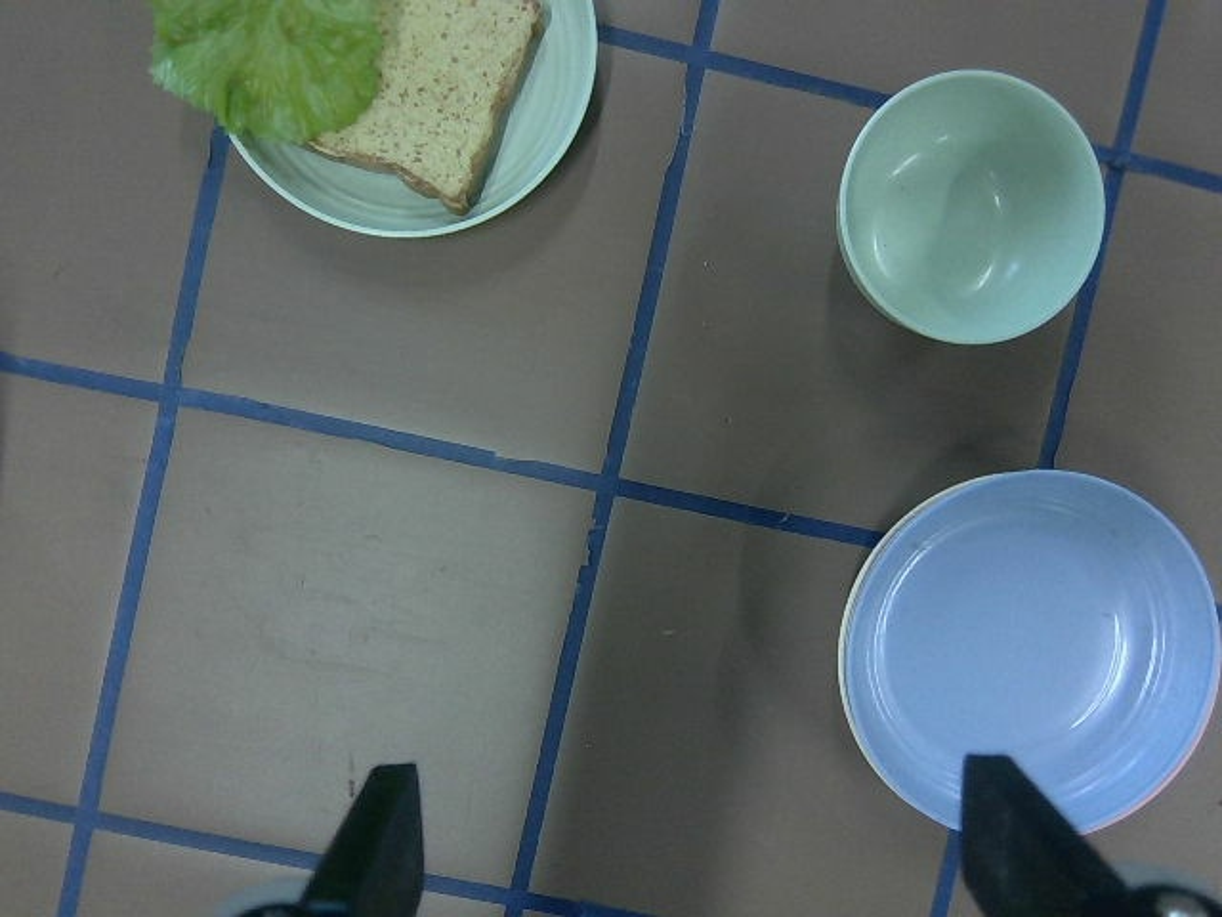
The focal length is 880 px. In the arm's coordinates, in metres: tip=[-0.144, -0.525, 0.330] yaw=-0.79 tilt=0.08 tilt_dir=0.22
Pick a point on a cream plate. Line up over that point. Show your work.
Cream plate: at (354, 199)
Spot straight below the gripper: (612, 544)
Offset right in the image ≈ -0.136 m
Offset up in the image ≈ 0.187 m
Image right, in the arm's axes = (cos(yaw), sin(yaw)) = (cos(-0.79), sin(-0.79)) = (0.704, -0.710)
Image up, in the arm's axes = (-sin(yaw), cos(yaw)) = (0.710, 0.704)
Move = offset right · image right + offset up · image up = -0.136 · (0.704, -0.710) + 0.187 · (0.710, 0.704) = (0.037, 0.228) m
New position = tip + move = (-0.144, -0.525) + (0.037, 0.228) = (-0.107, -0.297) m
Length of the move = √(0.037² + 0.228²) = 0.231 m
Lined up before moving (within 0.02 m)? 0.231 ≥ 0.02, so no
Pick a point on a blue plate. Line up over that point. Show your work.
Blue plate: at (1033, 616)
Spot straight below the gripper: (612, 544)
Offset right in the image ≈ 0.238 m
Offset up in the image ≈ -0.043 m
Image right, in the arm's axes = (cos(yaw), sin(yaw)) = (cos(-0.79), sin(-0.79)) = (0.704, -0.710)
Image up, in the arm's axes = (-sin(yaw), cos(yaw)) = (0.710, 0.704)
Move = offset right · image right + offset up · image up = 0.238 · (0.704, -0.710) + (-0.043) · (0.710, 0.704) = (0.137, -0.199) m
New position = tip + move = (-0.144, -0.525) + (0.137, -0.199) = (-0.007, -0.724) m
Length of the move = √(0.137² + (-0.199)²) = 0.242 m
Lined up before moving (within 0.02 m)? 0.242 ≥ 0.02, so no
